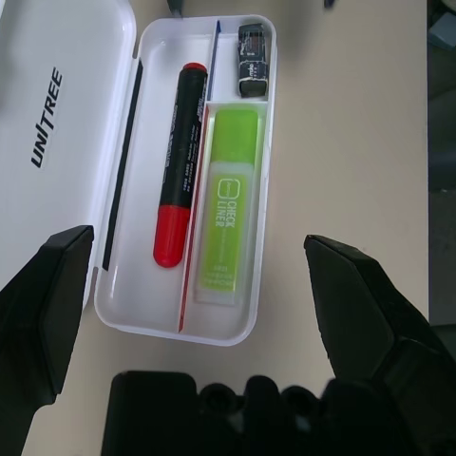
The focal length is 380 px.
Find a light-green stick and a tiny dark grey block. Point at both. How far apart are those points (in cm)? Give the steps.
Light-green stick: at (230, 203), depth ≈ 20.3 cm
Tiny dark grey block: at (252, 59), depth ≈ 22.2 cm
Difference in the image plane ≈ 8.9 cm
Depth difference = 22.2 - 20.3 = 1.9 cm
Distance = √(difference in the image plane² + depth difference²) = √(8.9² + 1.9²) = 9.1 cm
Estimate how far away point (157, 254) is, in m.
0.206
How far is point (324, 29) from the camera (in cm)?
23.4
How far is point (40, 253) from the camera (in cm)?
9.8
